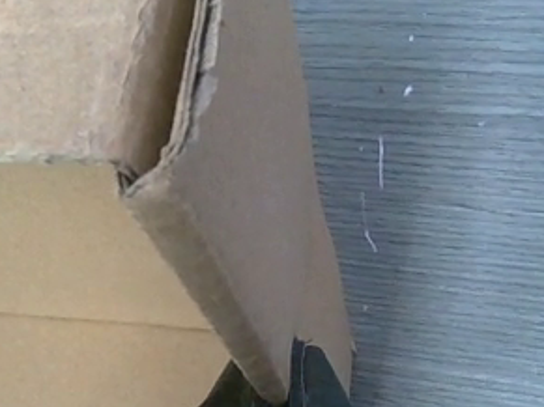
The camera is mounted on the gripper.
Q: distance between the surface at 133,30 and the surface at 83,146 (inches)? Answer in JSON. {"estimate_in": 0.6}
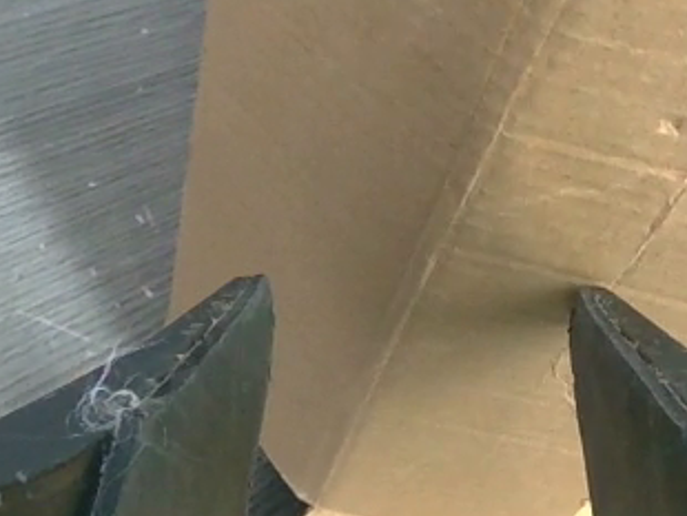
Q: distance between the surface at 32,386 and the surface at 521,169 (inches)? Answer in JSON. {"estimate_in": 6.4}
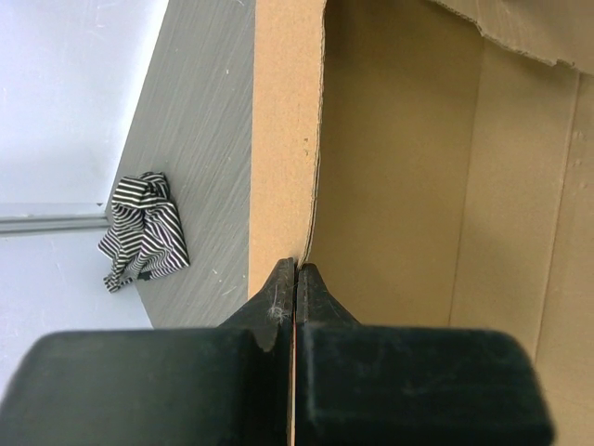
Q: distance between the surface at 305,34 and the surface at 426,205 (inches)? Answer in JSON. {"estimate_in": 6.3}
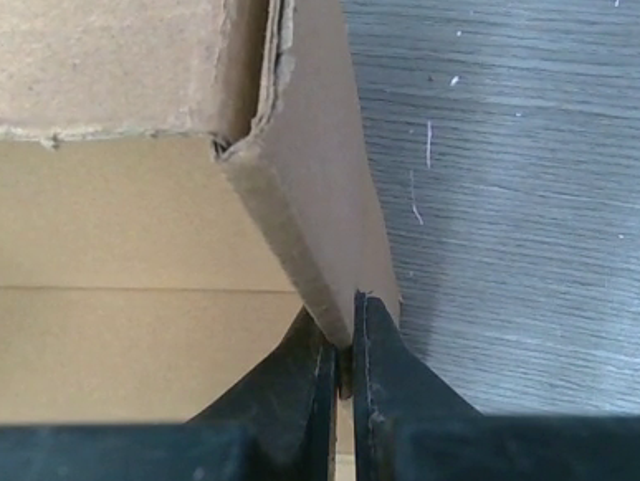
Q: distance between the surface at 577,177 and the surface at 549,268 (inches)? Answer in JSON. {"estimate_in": 1.3}
